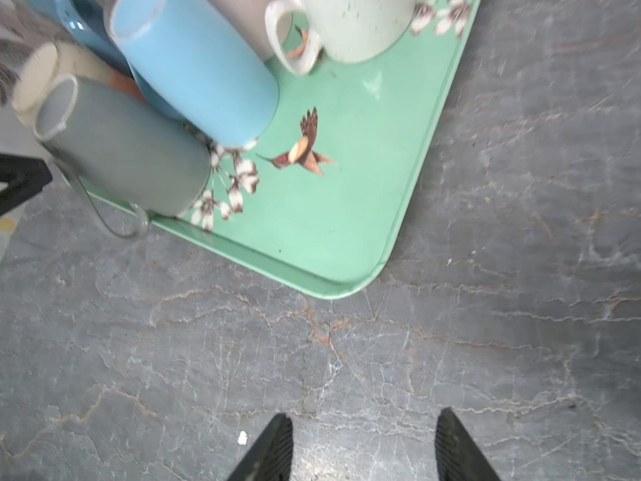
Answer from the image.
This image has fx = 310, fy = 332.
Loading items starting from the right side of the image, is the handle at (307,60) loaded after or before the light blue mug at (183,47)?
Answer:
before
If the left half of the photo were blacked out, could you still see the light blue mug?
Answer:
no
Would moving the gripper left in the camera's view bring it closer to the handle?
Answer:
yes
